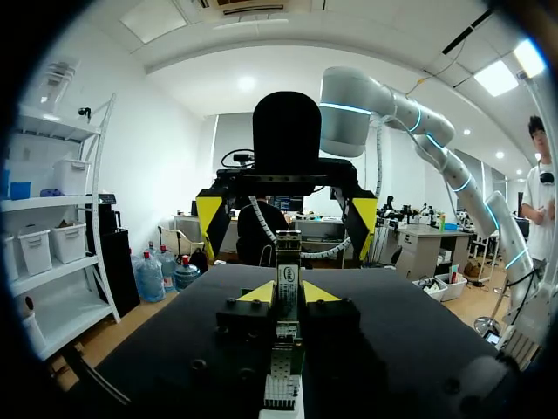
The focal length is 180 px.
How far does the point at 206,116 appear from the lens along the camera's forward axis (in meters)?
2.97

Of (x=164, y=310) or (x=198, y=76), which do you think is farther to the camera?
(x=198, y=76)

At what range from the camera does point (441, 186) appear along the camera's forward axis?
7.210 ft

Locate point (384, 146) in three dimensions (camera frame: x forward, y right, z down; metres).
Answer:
(2.799, 1.739, -1.203)

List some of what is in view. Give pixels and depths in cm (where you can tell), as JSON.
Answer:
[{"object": "metal network port", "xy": [282, 383]}, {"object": "optical module", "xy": [289, 276], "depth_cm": 9.7}]

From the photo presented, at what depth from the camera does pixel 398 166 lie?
2760 millimetres

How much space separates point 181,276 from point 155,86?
2.38 meters

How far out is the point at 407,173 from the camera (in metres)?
2.75

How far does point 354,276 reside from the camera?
0.58 meters

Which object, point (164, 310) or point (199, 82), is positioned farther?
point (199, 82)

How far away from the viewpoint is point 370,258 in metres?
2.42

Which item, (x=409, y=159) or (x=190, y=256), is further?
(x=409, y=159)

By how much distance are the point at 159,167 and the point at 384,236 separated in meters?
3.17

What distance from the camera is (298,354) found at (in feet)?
0.35

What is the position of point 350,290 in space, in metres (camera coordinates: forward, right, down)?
(0.474, 0.179, 0.220)

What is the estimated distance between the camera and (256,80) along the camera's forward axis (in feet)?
6.35

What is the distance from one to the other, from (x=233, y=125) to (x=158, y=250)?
8.024 feet

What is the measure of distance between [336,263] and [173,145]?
3191 mm
